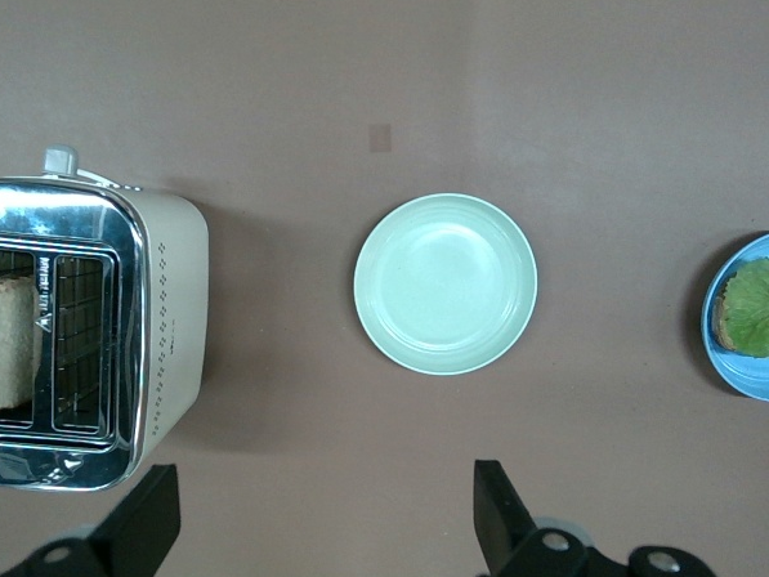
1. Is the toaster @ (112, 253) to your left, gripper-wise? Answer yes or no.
yes
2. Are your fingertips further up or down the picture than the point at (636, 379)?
down
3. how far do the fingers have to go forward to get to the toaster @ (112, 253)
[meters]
0.216
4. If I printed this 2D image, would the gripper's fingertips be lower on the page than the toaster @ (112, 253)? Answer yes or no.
yes
